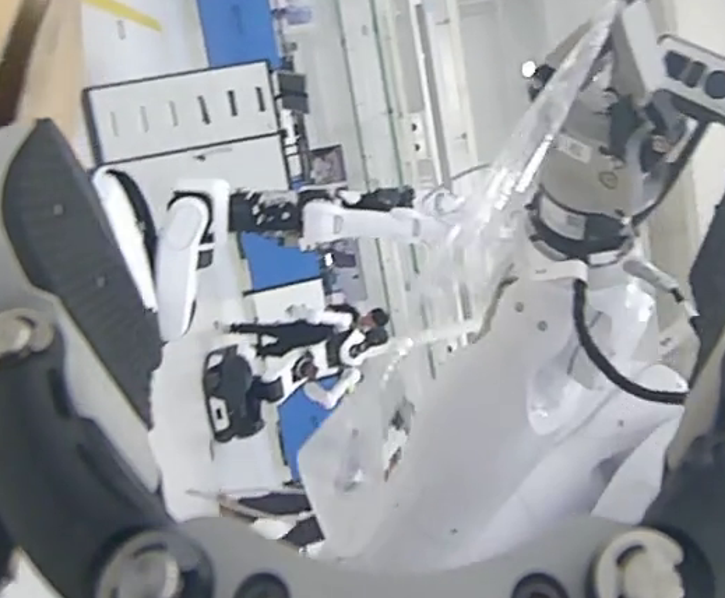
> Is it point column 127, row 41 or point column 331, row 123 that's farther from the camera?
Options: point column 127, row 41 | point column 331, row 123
point column 331, row 123
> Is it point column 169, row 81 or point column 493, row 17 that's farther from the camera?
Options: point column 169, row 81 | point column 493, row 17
point column 493, row 17
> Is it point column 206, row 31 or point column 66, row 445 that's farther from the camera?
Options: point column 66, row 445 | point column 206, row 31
point column 206, row 31
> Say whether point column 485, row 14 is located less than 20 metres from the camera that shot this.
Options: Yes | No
Yes
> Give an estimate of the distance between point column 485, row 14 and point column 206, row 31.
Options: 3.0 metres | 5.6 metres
3.0 metres
